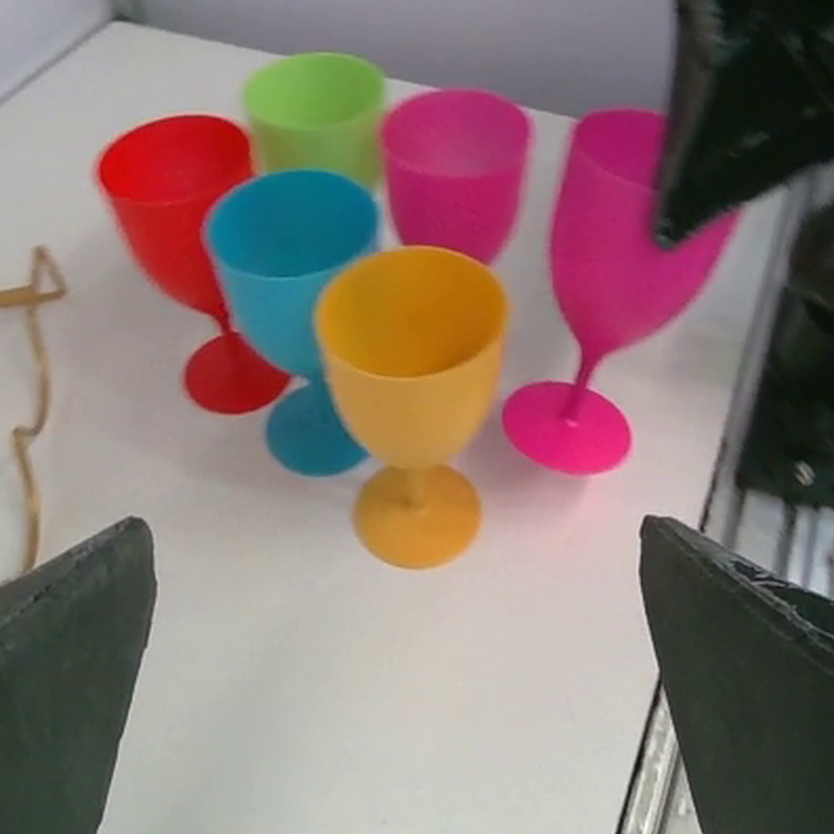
If the red disc near 230,383 moves right, does it get farther from the gripper?
Answer:
No.
Horizontally, relative to the yellow cup near 412,320, is the red disc near 230,383 left or right in the picture?
Answer:
left
